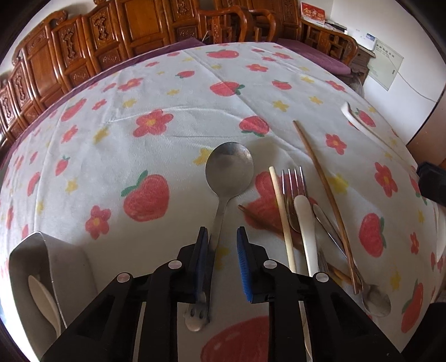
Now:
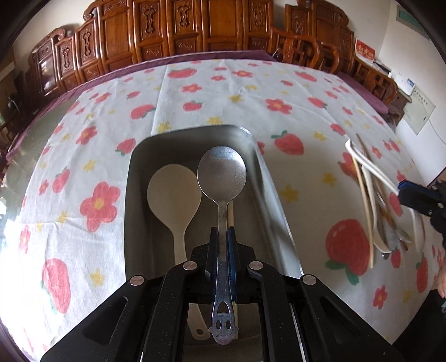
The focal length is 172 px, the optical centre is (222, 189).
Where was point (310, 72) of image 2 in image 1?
[232, 47]
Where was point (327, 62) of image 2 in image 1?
[264, 31]
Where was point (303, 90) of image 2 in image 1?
[209, 75]
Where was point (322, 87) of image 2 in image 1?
[244, 62]
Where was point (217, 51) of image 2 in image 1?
[142, 54]
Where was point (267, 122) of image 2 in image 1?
[124, 163]
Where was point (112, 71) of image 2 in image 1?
[47, 109]
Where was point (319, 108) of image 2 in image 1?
[225, 98]
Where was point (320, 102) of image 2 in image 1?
[230, 87]
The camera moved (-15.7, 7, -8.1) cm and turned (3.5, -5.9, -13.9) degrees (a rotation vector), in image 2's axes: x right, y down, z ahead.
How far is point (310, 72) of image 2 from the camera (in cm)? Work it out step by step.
In image 1: (232, 47)
Lens distortion: too large to triangulate
Depth by eye ~ 44.9 cm
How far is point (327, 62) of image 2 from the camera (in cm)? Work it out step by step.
In image 1: (264, 31)
Lens distortion: too large to triangulate
Depth by eye ~ 58.2 cm
